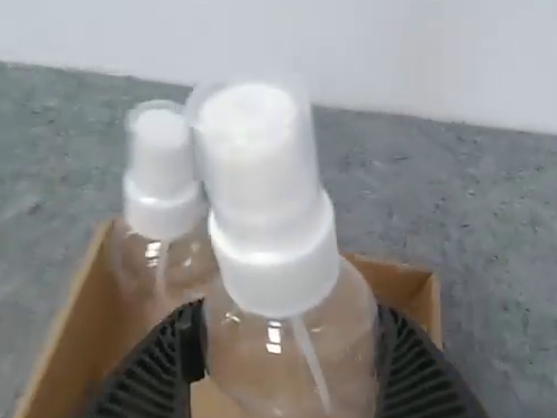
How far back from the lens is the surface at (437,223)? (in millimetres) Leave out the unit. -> 367
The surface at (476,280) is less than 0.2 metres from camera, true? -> No
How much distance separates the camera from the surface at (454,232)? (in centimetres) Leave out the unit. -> 36.4
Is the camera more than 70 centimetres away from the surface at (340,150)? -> No
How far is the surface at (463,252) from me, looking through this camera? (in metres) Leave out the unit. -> 0.354
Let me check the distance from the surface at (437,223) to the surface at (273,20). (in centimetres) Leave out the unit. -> 18.9
